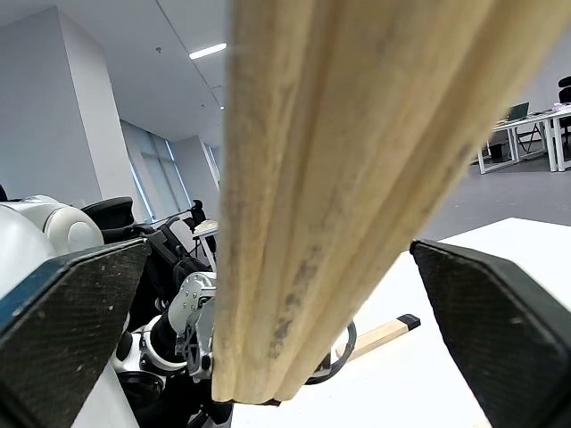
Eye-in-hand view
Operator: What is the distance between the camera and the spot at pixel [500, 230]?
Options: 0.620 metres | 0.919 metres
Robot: 0.620 metres
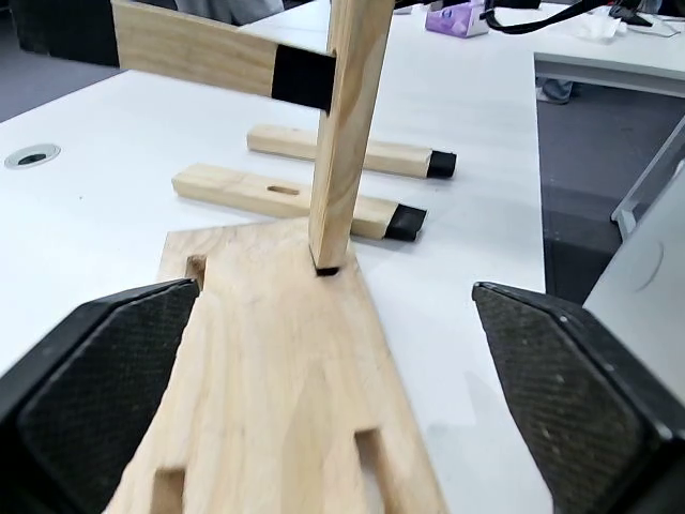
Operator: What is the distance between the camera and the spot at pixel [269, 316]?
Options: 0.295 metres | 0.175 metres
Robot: 0.175 metres
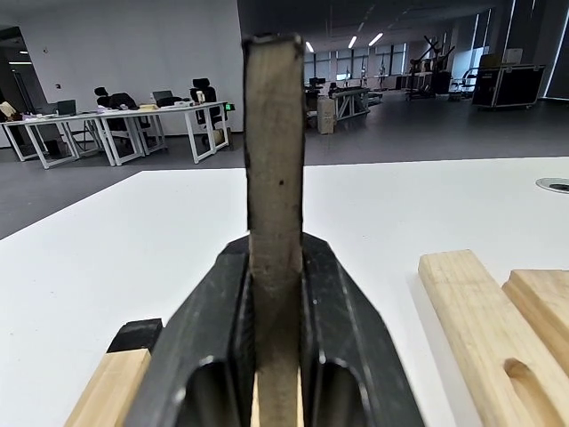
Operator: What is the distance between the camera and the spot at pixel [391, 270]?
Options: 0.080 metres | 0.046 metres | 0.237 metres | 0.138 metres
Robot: 0.237 metres
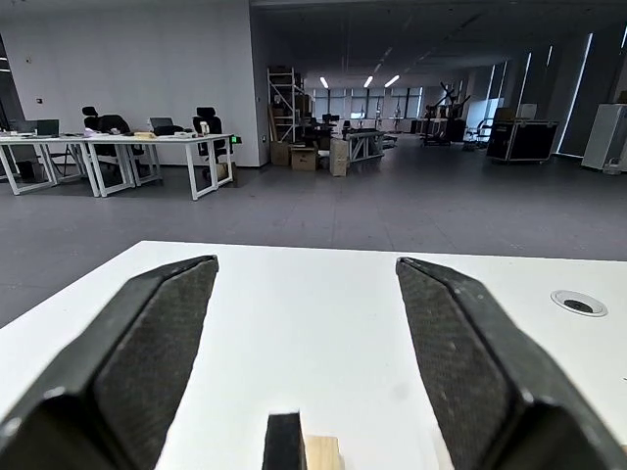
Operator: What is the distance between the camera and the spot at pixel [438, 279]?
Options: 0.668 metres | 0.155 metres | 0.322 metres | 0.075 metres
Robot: 0.075 metres
